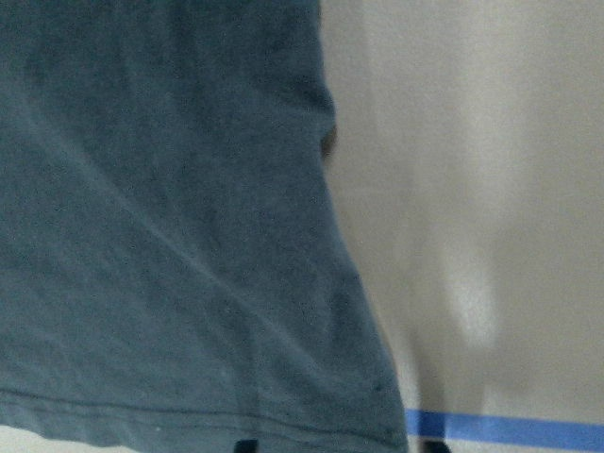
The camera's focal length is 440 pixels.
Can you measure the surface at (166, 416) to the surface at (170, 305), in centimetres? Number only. 5.3
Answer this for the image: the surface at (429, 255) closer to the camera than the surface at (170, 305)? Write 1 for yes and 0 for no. 1
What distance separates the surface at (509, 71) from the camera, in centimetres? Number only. 11.7
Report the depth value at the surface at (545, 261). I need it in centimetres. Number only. 12.6
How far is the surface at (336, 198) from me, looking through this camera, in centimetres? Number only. 13.8
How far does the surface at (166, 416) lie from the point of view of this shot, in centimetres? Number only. 17.9
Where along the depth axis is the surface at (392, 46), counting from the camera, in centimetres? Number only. 12.3
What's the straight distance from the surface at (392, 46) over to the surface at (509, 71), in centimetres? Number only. 3.2
